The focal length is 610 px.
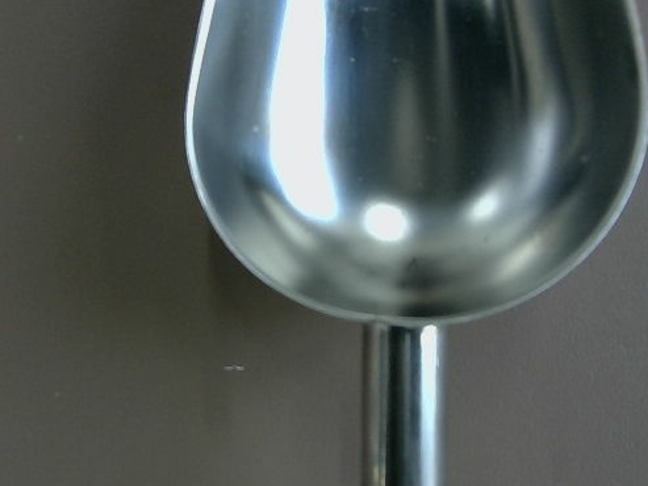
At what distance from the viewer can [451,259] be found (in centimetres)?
14.0

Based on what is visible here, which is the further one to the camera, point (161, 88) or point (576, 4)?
point (161, 88)

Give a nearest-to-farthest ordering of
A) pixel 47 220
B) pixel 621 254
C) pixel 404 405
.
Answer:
pixel 404 405 < pixel 621 254 < pixel 47 220

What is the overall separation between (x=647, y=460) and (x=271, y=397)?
0.109 m

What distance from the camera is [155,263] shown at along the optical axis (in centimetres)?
18.9

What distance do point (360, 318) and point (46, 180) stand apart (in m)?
0.120

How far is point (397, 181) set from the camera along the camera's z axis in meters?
0.147

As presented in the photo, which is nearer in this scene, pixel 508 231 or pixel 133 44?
pixel 508 231

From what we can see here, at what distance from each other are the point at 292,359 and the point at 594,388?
87 mm

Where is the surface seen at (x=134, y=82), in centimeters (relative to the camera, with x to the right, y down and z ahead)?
(-5.8, -4.9, 18.8)

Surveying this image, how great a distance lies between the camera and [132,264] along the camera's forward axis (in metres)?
0.190

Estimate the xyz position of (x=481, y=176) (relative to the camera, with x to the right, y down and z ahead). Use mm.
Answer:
(38, -16, 146)

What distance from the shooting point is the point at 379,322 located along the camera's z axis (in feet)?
0.437

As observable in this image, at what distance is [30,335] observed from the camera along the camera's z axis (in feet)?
0.644

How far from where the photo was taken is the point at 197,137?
5.63 inches

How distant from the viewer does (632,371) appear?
0.169 m

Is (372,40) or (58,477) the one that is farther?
(58,477)

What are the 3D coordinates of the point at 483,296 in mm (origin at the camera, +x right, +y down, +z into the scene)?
(35, 12, 135)

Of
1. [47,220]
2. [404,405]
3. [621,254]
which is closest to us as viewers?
[404,405]

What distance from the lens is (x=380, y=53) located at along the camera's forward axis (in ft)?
0.499

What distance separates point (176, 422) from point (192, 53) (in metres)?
0.114

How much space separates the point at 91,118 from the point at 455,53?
113 mm

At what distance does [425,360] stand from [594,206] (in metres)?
0.054
